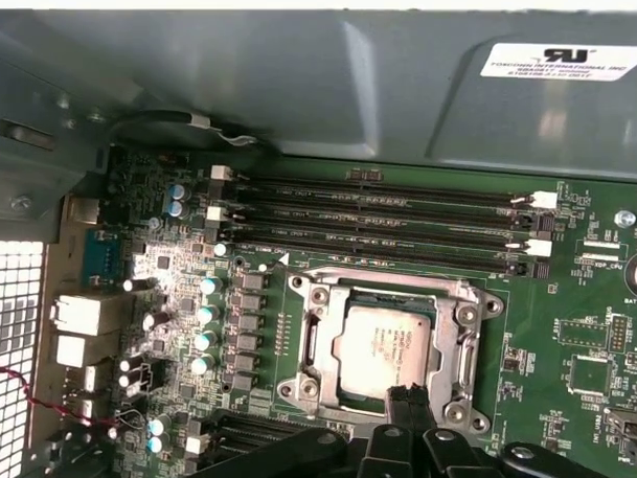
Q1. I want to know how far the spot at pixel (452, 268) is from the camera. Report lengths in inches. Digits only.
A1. 7.7

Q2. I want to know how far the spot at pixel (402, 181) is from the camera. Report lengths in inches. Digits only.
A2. 7.9

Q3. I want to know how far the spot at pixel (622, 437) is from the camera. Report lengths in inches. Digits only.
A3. 7.2

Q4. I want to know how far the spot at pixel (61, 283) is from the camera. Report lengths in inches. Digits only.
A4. 8.0

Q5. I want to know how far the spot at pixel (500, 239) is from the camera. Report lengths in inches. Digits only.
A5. 7.5

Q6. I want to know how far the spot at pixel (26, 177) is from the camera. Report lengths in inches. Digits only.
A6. 6.1

